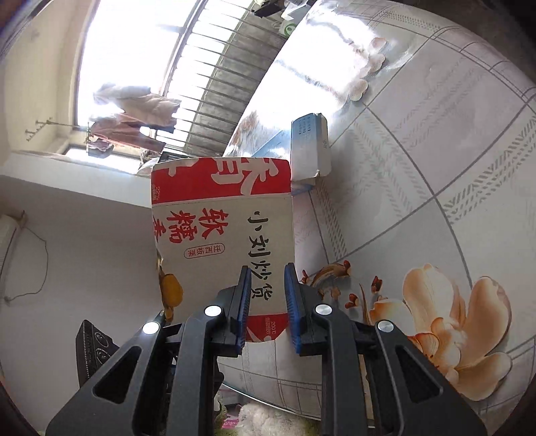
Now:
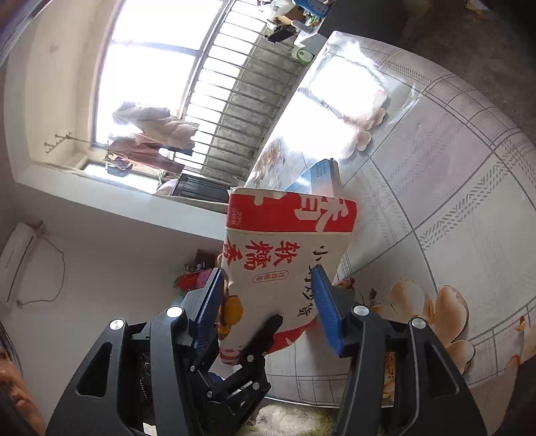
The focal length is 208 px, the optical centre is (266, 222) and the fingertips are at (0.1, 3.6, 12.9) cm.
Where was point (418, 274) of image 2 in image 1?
[444, 259]
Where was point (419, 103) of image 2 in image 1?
[427, 47]
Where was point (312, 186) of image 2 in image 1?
[291, 147]
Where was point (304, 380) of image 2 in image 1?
[287, 385]
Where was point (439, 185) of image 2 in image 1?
[464, 138]
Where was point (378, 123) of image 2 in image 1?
[375, 69]
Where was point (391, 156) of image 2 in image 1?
[396, 103]
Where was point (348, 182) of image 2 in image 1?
[340, 138]
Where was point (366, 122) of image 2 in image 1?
[361, 70]
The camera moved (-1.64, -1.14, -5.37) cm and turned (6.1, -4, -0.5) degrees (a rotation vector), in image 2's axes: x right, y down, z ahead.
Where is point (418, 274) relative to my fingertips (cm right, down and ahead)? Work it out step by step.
In image 1: (444, 259)
Lens distortion: too large to triangulate
Depth by eye ≈ 12.2 cm
Right of the camera ≈ 11.5 cm
Down from the camera ≈ 4.0 cm
Offset = (right, down, depth) − fingertips = (11.5, 4.0, 12.2) − (0.1, 3.6, 12.9) = (11.4, 0.4, -0.7) cm
Between the fingers? no
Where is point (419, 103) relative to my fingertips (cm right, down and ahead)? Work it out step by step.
In image 1: (427, 47)
Lens distortion: too large to triangulate
Depth by eye ≈ 13.7 cm
Right of the camera ≈ 15.1 cm
Down from the camera ≈ -11.7 cm
Offset = (right, down, depth) − fingertips = (15.1, -11.7, 13.7) − (0.1, 3.6, 12.9) = (15.0, -15.3, 0.8) cm
Between the fingers? no
